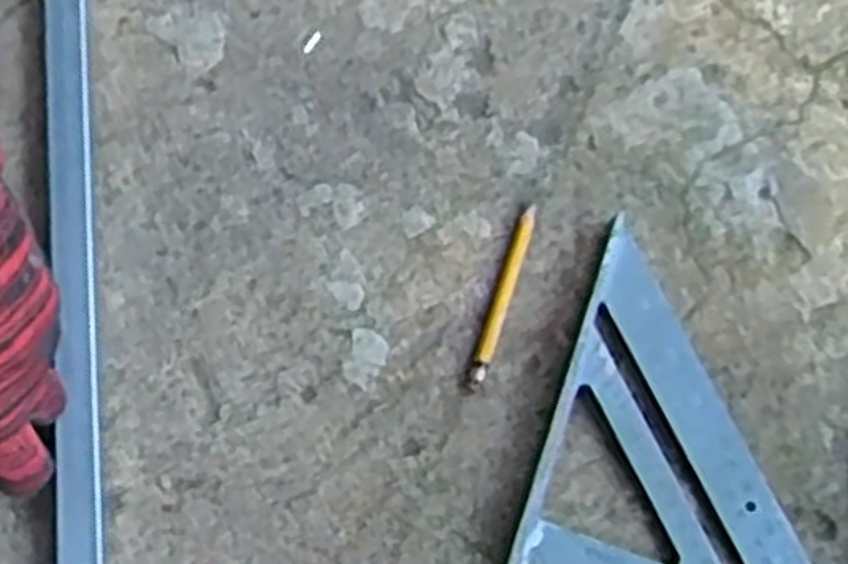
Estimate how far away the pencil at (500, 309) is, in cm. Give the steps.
Edges: (532, 204), (472, 390)
Physical size across the line of sight ≈ 9.4 cm
Size in the image = sqrt((532 - 472)^2 + (390 - 204)^2) = 195 px
Focal length ≈ 1090 px
Depth = focal length * physical size / size in the image = 1090 * 9.4 / 195 = 52.5 cm
